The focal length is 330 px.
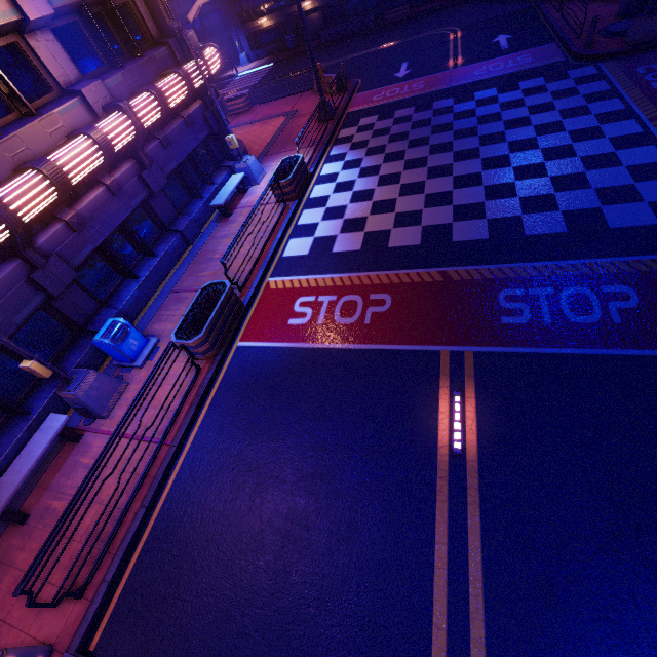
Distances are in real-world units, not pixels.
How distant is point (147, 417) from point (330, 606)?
5902mm

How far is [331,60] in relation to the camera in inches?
1092

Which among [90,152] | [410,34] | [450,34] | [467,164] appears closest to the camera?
[90,152]

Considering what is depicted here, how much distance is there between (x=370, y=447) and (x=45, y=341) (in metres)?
9.42

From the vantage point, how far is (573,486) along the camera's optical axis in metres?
5.11

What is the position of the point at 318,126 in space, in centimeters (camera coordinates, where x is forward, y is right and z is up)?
(1630, -48, 1001)

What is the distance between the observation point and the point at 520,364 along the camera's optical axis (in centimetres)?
656

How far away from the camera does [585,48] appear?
14.6 metres

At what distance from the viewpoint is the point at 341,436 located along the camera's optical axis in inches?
263

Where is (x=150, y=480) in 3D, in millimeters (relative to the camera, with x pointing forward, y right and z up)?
(7043, -3819, -3268)

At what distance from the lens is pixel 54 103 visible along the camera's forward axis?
29.7 ft

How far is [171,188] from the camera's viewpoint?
13.4 metres

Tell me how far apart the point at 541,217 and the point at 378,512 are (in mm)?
8653

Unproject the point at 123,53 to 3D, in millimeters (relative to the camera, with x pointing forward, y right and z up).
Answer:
(11406, -7111, 9535)

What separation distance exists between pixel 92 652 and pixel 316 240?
1088cm

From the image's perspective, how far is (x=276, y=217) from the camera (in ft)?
42.0

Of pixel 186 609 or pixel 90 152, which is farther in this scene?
pixel 90 152

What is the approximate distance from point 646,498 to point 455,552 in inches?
113

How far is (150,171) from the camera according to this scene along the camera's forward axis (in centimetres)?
1144

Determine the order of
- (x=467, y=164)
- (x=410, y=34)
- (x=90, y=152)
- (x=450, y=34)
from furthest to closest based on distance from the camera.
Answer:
1. (x=410, y=34)
2. (x=450, y=34)
3. (x=467, y=164)
4. (x=90, y=152)

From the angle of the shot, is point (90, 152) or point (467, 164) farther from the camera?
point (467, 164)

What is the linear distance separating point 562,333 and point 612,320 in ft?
3.14

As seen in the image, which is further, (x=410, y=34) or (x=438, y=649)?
(x=410, y=34)
